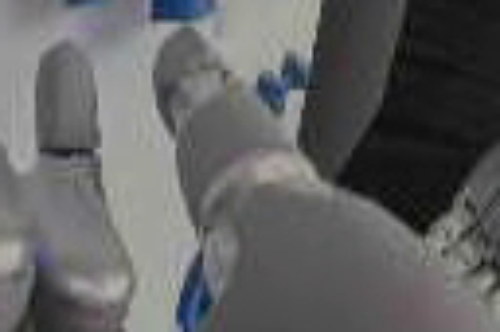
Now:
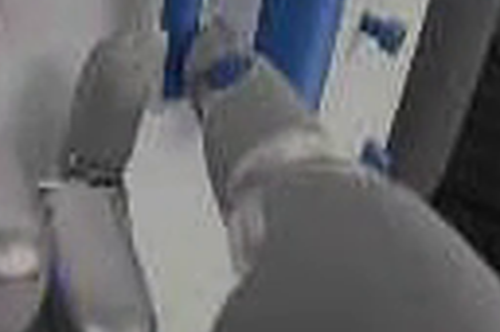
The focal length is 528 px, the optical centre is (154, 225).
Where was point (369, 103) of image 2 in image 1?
[282, 16]
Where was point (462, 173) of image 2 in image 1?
[400, 102]
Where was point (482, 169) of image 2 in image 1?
[421, 96]
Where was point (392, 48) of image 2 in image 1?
out of view
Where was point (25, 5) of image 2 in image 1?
out of view
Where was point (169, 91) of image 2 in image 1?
out of view
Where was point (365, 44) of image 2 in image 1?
out of view
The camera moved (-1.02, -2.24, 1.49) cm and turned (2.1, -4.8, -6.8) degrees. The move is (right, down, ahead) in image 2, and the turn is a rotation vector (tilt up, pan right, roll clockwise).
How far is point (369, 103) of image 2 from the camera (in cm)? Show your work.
Same point in image 1: (282, 16)
Lens distortion: too large to triangulate
Depth by eye ≈ 28.5 cm
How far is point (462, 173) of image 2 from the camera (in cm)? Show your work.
Same point in image 1: (400, 102)
Lens distortion: too large to triangulate
Depth by eye ≈ 137.0 cm
